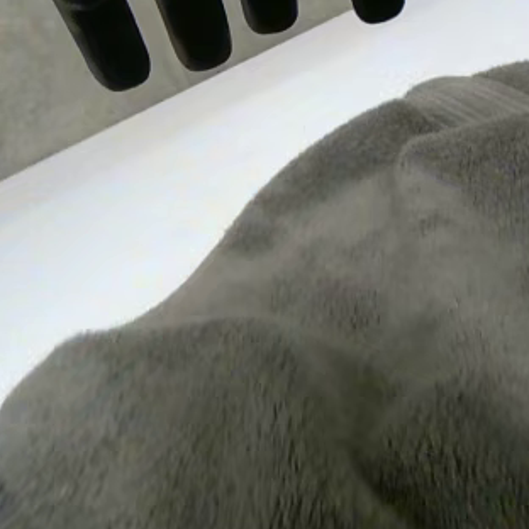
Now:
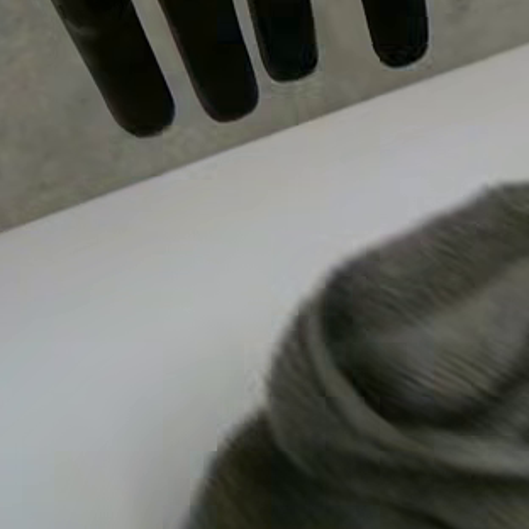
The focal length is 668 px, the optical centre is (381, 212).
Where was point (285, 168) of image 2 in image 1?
[166, 126]
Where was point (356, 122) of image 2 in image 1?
[233, 79]
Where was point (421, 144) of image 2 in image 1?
[292, 83]
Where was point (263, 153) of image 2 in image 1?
[146, 119]
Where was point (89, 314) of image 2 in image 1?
out of view
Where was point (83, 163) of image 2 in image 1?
out of view
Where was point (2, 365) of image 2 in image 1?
out of view
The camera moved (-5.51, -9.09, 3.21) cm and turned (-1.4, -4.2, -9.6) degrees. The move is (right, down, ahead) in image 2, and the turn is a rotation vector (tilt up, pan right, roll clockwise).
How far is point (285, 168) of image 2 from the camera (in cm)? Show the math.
Match in image 1: (166, 126)
Lens distortion: small
Without the rotation = (166, 126) rotated by (1.4, 4.2, 9.6) degrees = (236, 81)
Disparity in y = 81 - 168 = -87 px
Pixels from centre = 81 - 212 = -131 px
Depth = (focal length * move down - pixels from centre * move ahead) / disparity = (668 * (-9.09) - (-131) * 3.21) / (-87) = (-6072.12 - (-420.51)) / (-87) = -5651.61 / (-87) = 65.0 cm
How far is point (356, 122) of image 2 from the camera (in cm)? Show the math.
Match in image 1: (233, 79)
Lens distortion: small
Without the rotation = (233, 79) rotated by (1.4, 4.2, 9.6) degrees = (308, 45)
Disparity in y = 45 - 122 = -77 px
Pixels from centre = 45 - 212 = -167 px
Depth = (focal length * move down - pixels from centre * move ahead) / disparity = (668 * (-9.09) - (-167) * 3.21) / (-77) = (-6072.12 - (-536.07)) / (-77) = -5536.05 / (-77) = 71.9 cm
